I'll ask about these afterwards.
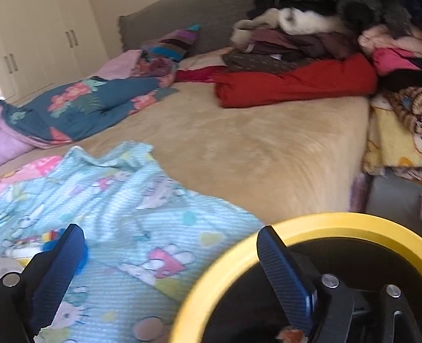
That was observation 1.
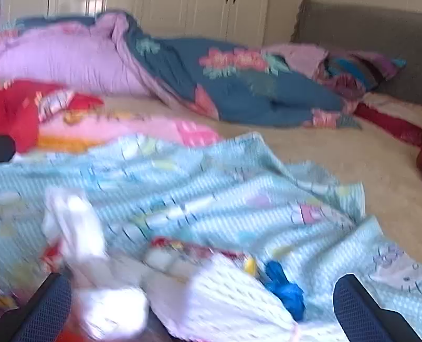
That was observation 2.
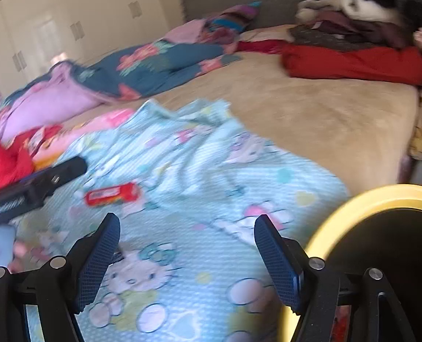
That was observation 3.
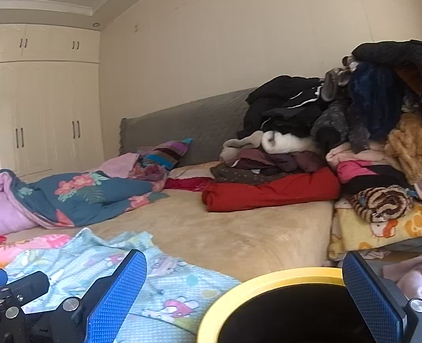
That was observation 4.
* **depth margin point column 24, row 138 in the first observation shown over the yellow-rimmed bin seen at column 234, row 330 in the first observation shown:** 28 inches.
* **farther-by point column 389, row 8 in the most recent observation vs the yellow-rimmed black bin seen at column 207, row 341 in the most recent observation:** 32 inches.
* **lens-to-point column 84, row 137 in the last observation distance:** 115 inches.
